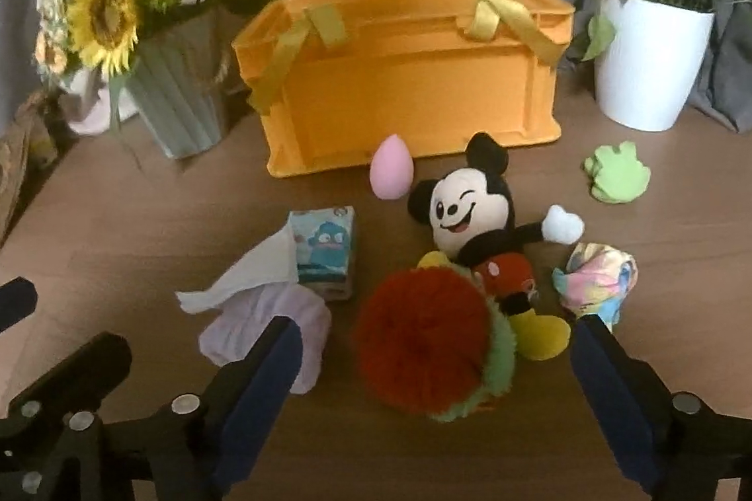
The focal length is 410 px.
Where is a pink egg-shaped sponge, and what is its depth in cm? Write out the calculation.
Pixel: (393, 162)
Edge pixels: (391, 135), (391, 199)
Size in the image = 199 - 135 = 64 px
True size ≈ 5.4 cm
Distance from the camera = focal length * true size / size in the image = 410 * 5.4 / 64 = 34.6 cm
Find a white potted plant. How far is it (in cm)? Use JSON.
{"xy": [651, 28], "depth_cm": 33.5}
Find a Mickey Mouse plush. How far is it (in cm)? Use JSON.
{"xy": [467, 207], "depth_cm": 26.4}
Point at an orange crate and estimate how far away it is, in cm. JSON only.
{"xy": [408, 76], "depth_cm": 33.3}
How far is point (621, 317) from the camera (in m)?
0.250
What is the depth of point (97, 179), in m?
0.421
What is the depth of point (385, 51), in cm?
30.9
